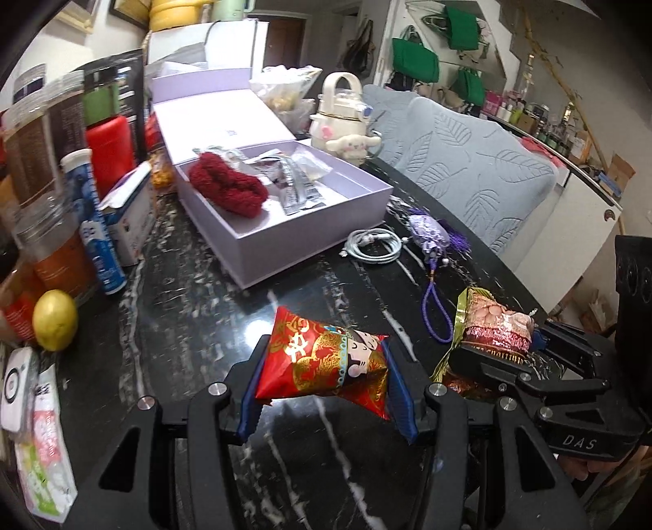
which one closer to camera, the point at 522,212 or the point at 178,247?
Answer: point at 178,247
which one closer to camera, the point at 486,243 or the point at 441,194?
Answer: point at 486,243
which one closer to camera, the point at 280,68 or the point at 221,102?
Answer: point at 221,102
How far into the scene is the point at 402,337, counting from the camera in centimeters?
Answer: 21.7
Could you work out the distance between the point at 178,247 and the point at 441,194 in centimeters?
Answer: 56.3
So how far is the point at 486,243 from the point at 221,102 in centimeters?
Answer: 62.8
